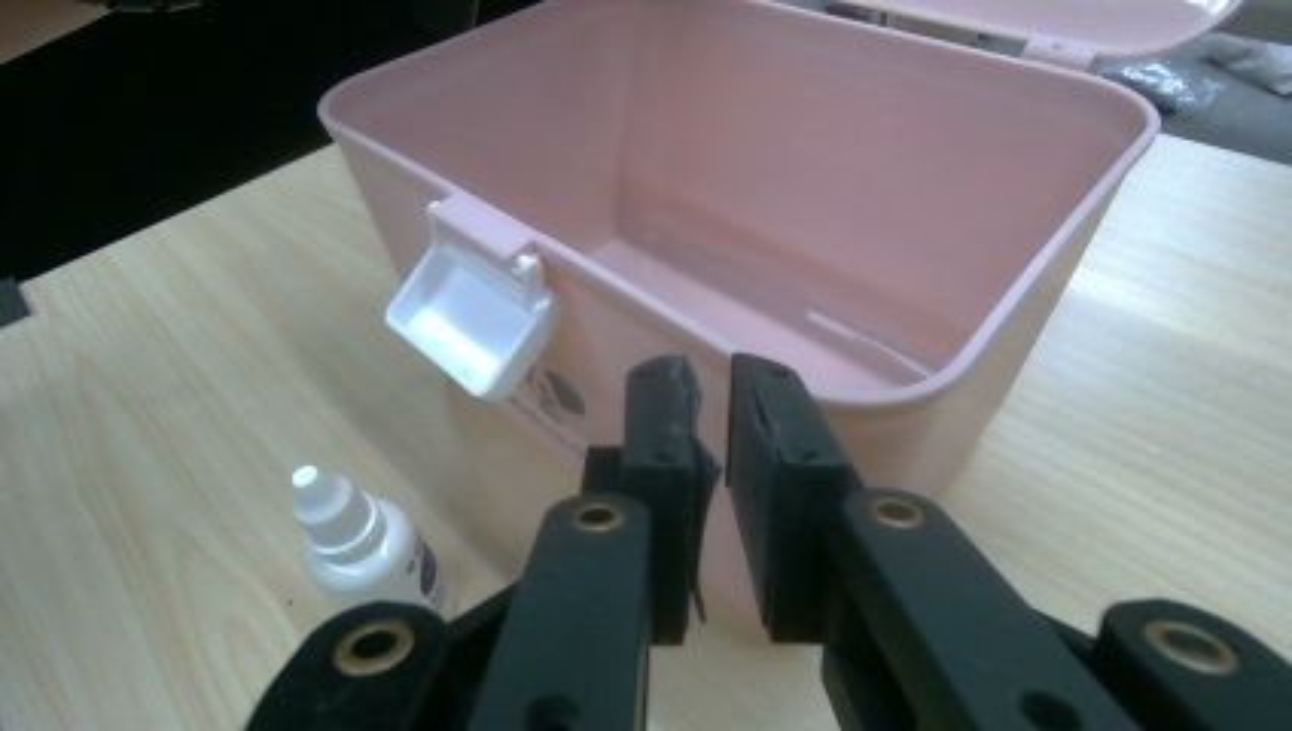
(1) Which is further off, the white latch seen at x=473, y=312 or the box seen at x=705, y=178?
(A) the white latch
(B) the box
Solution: (B)
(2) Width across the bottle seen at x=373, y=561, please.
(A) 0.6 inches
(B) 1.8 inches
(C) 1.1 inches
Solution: (C)
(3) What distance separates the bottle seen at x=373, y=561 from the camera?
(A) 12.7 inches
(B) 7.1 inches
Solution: (B)
